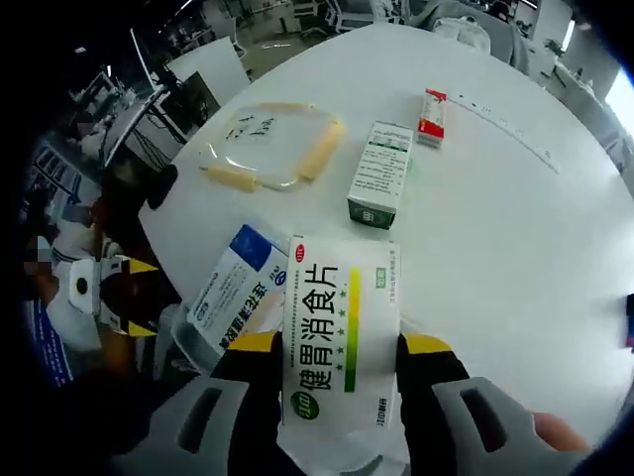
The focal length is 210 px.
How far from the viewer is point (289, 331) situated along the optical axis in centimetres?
9.3

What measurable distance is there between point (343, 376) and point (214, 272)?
0.527ft

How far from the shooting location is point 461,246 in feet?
0.729

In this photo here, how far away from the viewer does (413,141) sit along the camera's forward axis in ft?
0.903

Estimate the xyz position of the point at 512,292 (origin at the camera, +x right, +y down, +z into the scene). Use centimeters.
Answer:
(22.1, 6.4, 19.5)

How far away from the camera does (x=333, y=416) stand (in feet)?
0.260

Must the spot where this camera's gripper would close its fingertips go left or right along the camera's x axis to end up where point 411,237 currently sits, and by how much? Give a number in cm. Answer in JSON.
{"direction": "right", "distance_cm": 7.1}

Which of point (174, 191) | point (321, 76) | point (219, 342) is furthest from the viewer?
point (321, 76)

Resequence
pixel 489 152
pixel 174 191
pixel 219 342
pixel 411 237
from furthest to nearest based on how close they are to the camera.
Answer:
pixel 174 191 > pixel 489 152 > pixel 411 237 > pixel 219 342

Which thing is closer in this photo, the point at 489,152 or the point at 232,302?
the point at 232,302

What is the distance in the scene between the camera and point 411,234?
0.765 ft

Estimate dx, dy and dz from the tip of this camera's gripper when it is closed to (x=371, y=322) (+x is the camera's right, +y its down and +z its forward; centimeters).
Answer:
(0.4, -1.6, -3.3)

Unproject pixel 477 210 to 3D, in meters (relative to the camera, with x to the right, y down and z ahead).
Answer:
(0.183, -0.041, 0.233)

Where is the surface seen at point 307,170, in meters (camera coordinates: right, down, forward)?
(-0.042, -0.094, 0.262)

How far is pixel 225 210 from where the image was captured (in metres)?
0.272

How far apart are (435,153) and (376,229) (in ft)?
0.502

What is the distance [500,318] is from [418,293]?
12.0 cm

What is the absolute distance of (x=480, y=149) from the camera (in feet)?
0.861

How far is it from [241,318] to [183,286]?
164 mm

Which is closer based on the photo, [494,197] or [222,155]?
[494,197]

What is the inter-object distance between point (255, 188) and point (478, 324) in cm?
34.1

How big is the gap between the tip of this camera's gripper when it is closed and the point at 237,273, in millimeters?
121

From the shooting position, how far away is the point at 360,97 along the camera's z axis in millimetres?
319

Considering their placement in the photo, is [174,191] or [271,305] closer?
[271,305]

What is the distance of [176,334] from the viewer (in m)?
0.154

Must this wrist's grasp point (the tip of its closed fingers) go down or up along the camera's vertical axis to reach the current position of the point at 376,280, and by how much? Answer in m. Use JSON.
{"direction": "up", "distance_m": 0.037}

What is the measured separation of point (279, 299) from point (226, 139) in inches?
12.14
